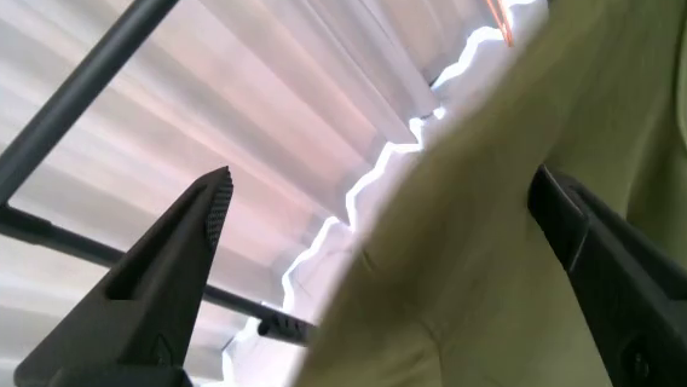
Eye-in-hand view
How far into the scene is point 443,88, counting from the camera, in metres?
1.61 meters

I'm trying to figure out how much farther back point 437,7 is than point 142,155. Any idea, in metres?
0.37 meters

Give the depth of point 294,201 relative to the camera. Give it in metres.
1.46 meters

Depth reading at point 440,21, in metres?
1.47 meters

